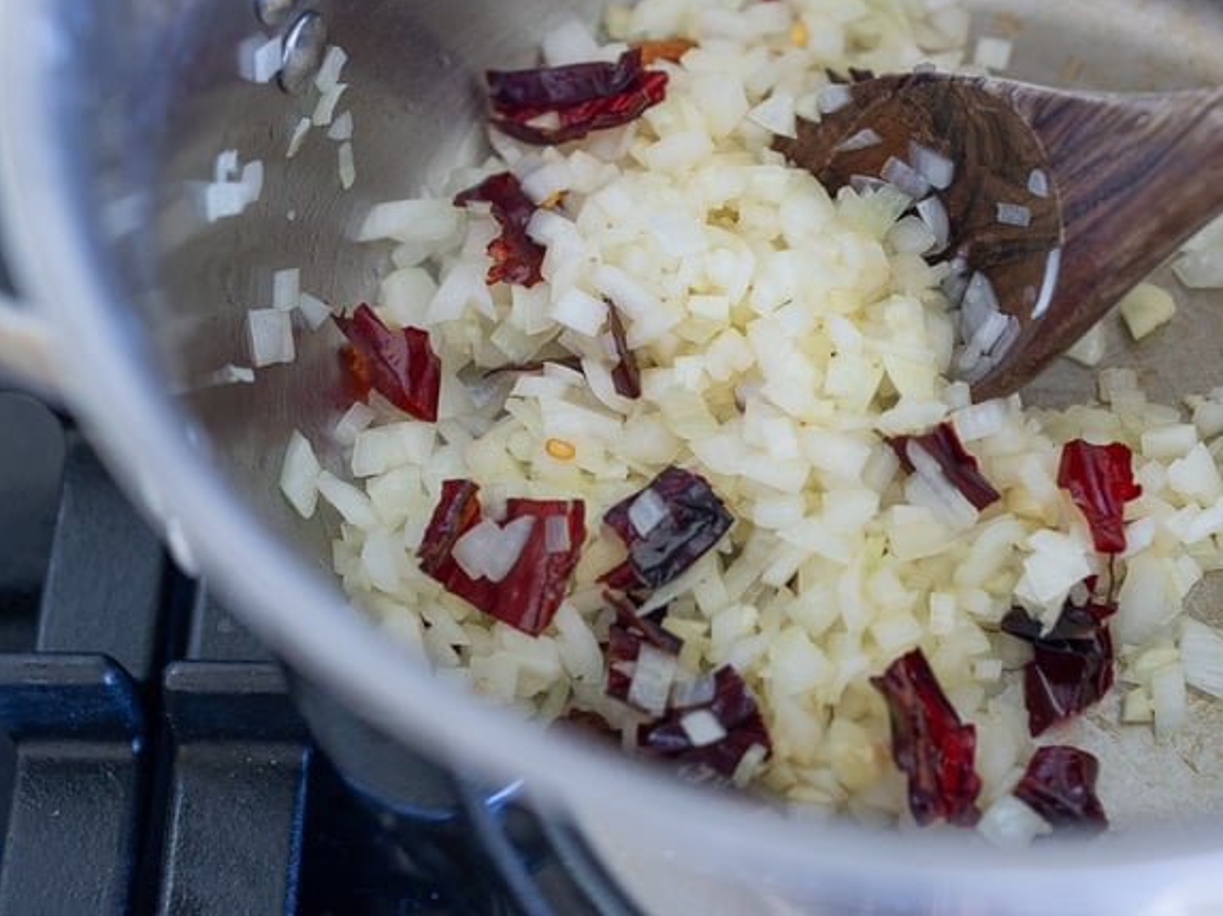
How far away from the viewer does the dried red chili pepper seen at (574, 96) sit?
16.1 in.
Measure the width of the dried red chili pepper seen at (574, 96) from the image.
0.5 in.
